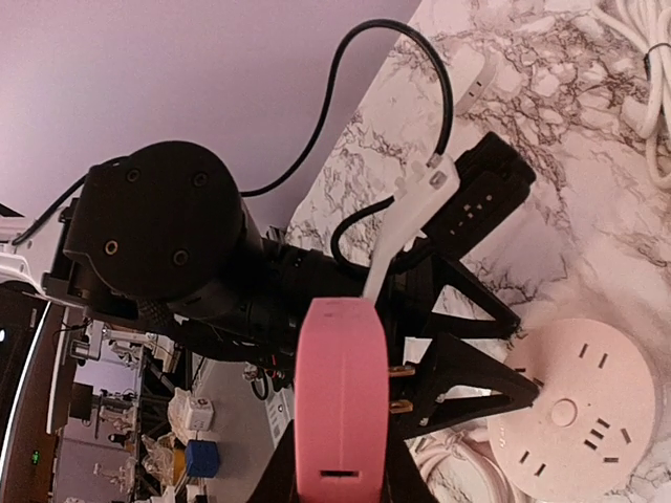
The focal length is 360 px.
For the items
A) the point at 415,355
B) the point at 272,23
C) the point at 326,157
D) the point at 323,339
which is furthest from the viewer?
the point at 326,157

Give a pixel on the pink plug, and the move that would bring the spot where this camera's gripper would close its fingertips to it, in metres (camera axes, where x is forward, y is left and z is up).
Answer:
(338,367), offset (-0.032, -0.001, 0.031)

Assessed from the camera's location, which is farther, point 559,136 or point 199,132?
point 199,132

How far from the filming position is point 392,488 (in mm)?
61

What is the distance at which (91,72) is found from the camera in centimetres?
43.2

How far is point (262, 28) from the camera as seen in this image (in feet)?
1.551

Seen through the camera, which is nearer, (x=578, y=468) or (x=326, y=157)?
(x=578, y=468)

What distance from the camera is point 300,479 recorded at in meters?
0.059

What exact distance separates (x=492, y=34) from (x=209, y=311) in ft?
1.174

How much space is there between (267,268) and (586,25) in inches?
11.92

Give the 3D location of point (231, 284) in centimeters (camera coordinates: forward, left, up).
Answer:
(12.7, 3.5, -1.3)

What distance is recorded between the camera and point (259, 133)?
0.574 metres

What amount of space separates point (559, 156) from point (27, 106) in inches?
27.92

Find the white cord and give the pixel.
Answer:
(655, 89)

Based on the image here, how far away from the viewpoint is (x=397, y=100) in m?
0.416

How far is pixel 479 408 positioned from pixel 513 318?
6.9 cm

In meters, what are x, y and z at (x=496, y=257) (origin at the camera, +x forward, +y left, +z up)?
(0.246, -0.124, -0.006)

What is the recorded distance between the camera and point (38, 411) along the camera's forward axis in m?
2.219

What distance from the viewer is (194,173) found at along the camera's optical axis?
11.3 centimetres
